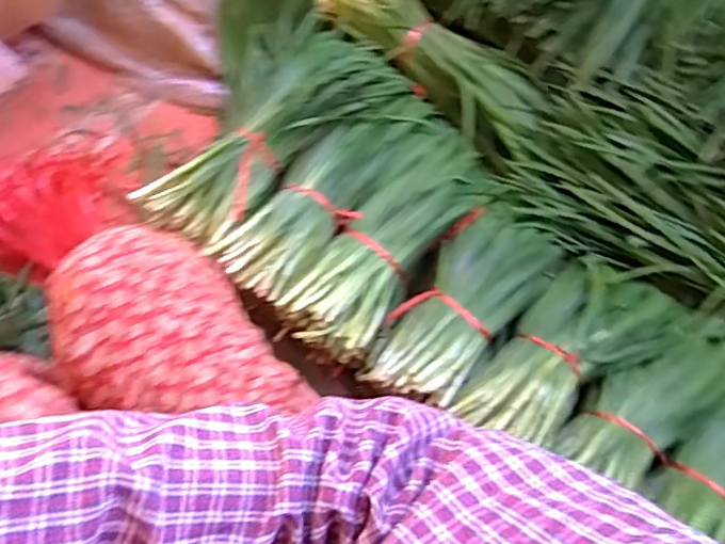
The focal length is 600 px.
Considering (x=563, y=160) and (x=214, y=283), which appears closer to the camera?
(x=214, y=283)

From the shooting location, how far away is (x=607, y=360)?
0.701 m

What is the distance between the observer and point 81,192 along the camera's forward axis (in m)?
0.841

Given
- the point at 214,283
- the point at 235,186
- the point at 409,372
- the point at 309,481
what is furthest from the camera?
the point at 235,186

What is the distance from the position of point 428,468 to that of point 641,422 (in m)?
0.494

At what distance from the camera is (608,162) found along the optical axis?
759 mm

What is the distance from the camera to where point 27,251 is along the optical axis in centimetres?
79.4

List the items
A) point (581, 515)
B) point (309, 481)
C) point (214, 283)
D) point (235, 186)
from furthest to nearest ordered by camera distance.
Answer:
point (235, 186), point (214, 283), point (309, 481), point (581, 515)

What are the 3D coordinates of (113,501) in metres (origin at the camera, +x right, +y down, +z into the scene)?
(-0.098, 0.090, 0.235)

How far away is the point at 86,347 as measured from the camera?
16.42 inches

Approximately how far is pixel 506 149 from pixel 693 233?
25.2 centimetres

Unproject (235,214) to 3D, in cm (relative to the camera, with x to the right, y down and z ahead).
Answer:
(-15.6, -7.0, 73.3)

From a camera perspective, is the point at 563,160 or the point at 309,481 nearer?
the point at 309,481

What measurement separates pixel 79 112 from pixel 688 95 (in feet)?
2.900

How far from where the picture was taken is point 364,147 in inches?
30.42

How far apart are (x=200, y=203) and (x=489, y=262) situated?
35.8 cm

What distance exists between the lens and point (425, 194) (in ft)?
2.480

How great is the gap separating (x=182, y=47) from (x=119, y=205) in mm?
274

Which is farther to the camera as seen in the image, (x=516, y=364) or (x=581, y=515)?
(x=516, y=364)

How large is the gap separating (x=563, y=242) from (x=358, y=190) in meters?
0.270

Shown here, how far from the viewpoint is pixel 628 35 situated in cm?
77.8

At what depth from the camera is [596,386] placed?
0.710 m

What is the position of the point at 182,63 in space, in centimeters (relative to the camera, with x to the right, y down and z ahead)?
(-28.5, -33.0, 94.8)
